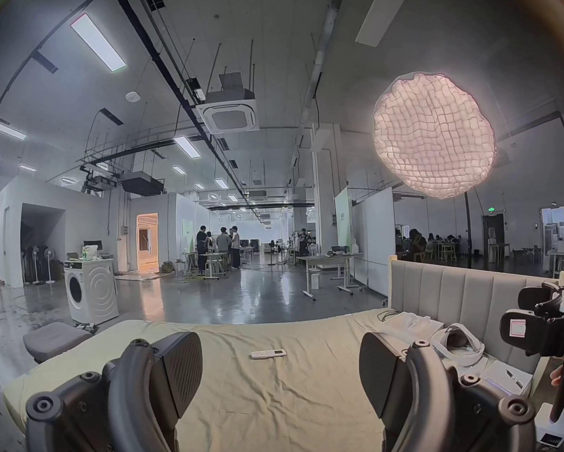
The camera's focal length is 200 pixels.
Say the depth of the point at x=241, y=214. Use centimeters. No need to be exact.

731

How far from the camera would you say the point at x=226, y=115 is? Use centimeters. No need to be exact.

321

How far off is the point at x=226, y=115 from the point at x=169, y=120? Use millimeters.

3533

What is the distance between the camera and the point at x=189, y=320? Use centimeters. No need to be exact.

238

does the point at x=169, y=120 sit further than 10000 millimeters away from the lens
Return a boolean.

false

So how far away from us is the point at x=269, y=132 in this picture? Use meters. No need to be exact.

6.81

